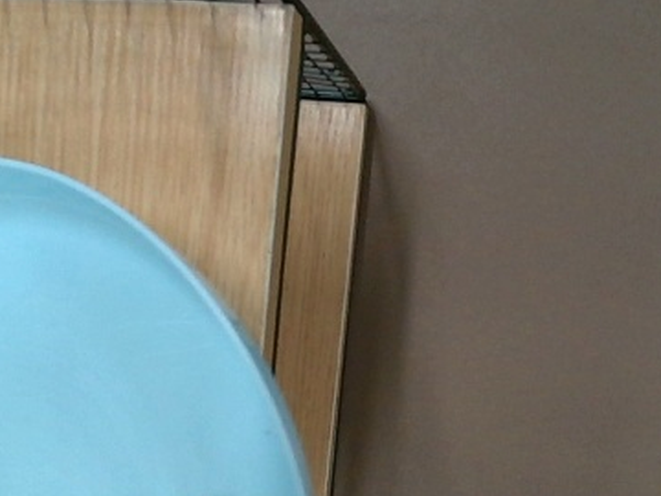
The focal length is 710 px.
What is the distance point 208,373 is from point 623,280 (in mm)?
232

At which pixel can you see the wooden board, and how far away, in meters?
[68,79], 0.196 meters

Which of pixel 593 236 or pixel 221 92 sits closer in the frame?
pixel 221 92

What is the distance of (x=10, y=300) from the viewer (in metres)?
0.175

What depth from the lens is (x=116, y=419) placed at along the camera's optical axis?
0.169m

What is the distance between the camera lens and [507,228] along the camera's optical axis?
0.334 metres

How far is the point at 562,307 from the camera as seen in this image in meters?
0.330

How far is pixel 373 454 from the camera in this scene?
13.70 inches

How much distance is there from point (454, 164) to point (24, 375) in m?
0.221

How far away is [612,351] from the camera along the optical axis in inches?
12.86

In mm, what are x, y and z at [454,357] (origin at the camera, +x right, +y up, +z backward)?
(59, -52, -340)

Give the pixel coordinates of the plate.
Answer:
(11, 408)

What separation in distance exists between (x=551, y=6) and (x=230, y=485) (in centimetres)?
26.5

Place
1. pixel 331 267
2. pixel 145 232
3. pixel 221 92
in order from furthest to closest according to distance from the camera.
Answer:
pixel 331 267 → pixel 221 92 → pixel 145 232

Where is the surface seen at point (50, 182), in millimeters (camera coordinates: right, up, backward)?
(-64, 15, -161)

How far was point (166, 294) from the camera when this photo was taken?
0.160 meters

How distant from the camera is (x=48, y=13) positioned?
19.6 centimetres

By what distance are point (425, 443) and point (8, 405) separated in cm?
21.5

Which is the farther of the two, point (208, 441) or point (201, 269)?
point (201, 269)
